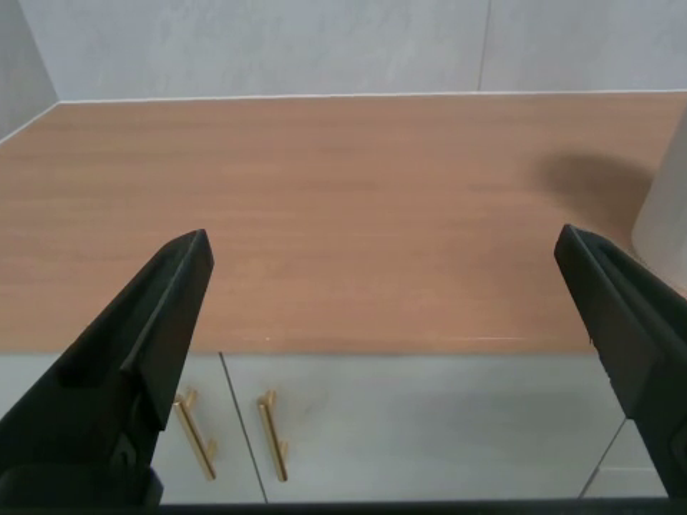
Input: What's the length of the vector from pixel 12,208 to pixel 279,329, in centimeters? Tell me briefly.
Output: Between pixel 12,208 and pixel 279,329, the distance is 41.5 centimeters.
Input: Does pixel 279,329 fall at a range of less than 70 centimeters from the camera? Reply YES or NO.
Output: YES
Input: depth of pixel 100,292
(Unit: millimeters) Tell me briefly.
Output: The camera sees pixel 100,292 at a depth of 441 millimeters.
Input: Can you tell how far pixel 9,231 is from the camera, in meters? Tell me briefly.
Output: From where the picture was taken, pixel 9,231 is about 0.533 meters away.
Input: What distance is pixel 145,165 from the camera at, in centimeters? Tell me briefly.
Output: Looking through the camera, pixel 145,165 is about 65.6 centimeters away.
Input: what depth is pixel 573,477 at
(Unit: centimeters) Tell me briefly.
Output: The estimated depth of pixel 573,477 from the camera is 57.1 centimeters.
